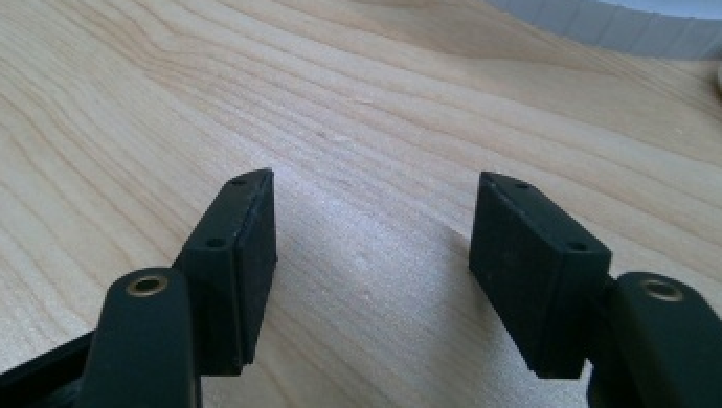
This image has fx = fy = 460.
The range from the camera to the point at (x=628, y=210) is 12.0 centimeters.
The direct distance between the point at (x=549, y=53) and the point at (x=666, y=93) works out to 3.6 centimeters.
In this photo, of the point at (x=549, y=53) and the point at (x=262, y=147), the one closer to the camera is the point at (x=262, y=147).
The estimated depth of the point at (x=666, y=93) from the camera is 13.9 centimeters.
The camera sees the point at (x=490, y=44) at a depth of 14.6 centimeters.
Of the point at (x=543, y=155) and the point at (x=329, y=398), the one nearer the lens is the point at (x=329, y=398).
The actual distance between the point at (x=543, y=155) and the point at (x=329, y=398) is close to 8.4 centimeters.
